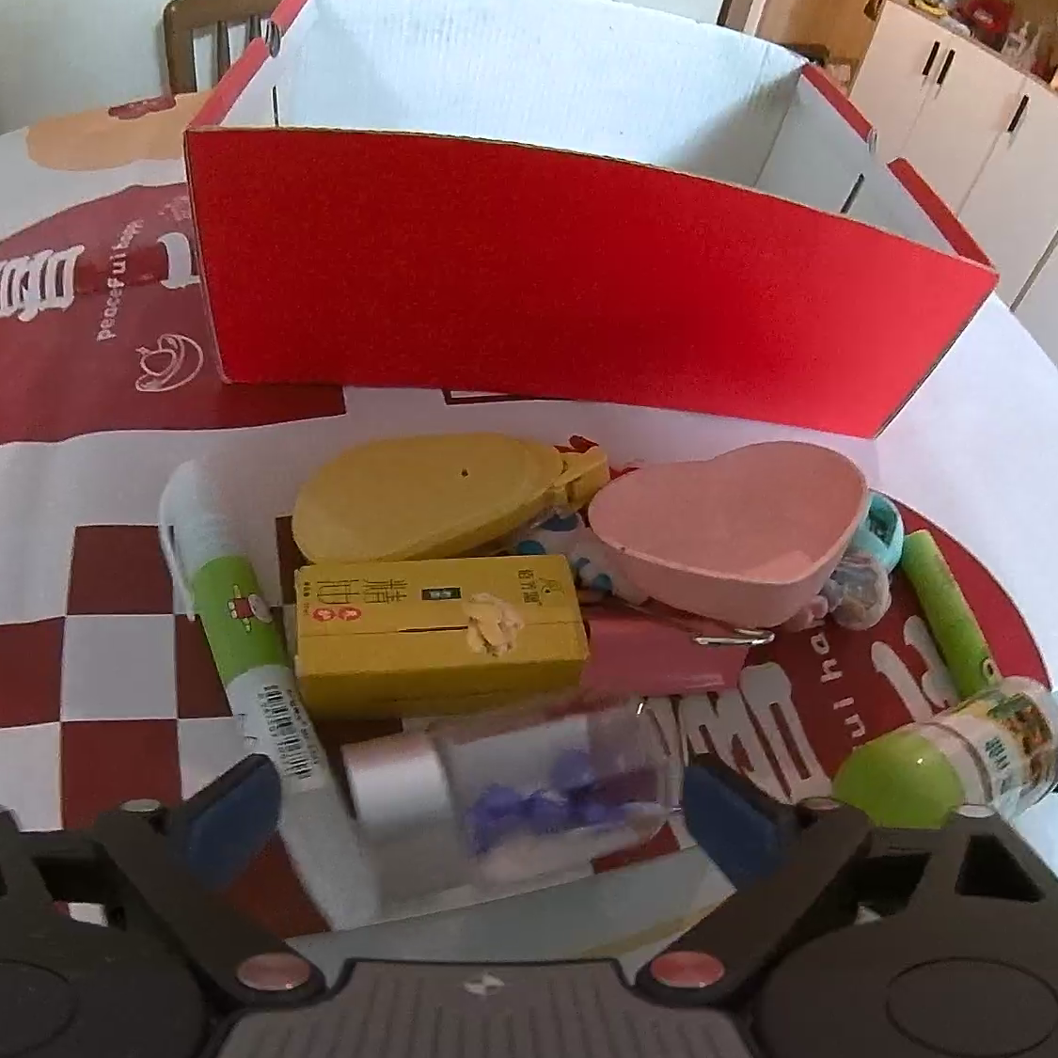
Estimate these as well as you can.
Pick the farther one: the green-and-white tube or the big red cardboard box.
big red cardboard box
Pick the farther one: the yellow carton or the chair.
chair
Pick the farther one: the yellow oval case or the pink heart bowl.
yellow oval case
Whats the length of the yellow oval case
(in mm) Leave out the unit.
89
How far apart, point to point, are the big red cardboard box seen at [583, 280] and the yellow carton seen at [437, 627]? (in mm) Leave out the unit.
120
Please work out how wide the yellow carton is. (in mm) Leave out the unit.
39
